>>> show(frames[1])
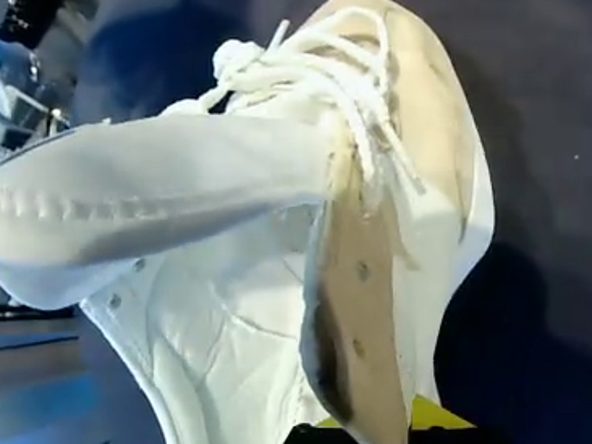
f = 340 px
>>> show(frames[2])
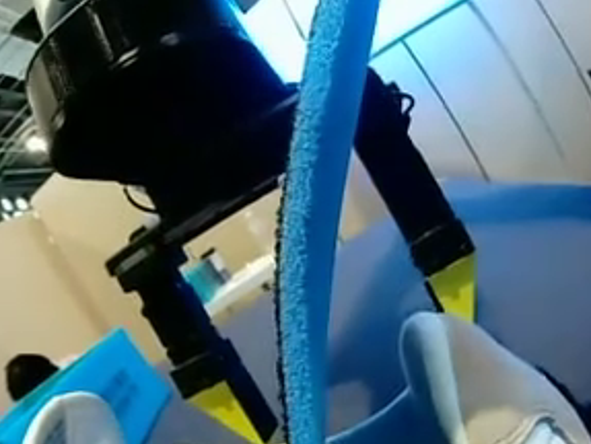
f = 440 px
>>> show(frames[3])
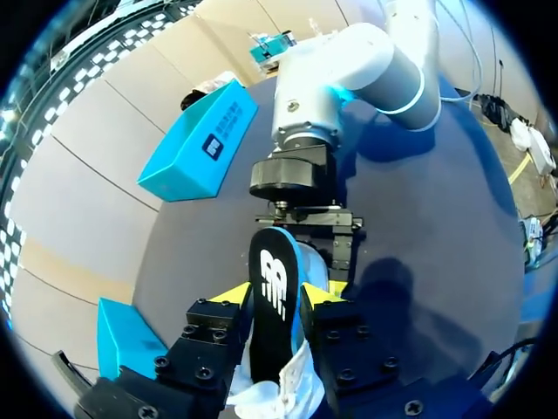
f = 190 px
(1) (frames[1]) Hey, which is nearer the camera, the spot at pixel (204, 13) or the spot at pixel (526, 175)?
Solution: The spot at pixel (526, 175), it seems.
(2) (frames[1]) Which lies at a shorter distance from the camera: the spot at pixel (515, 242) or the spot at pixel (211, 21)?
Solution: Looks like the spot at pixel (515, 242).
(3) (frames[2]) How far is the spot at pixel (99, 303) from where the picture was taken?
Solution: Roughly 262.6 cm.
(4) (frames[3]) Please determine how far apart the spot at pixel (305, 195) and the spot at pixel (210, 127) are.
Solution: ~36.4 cm
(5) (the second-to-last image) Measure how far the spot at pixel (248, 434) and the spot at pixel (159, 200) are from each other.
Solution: Roughly 10.0 cm.
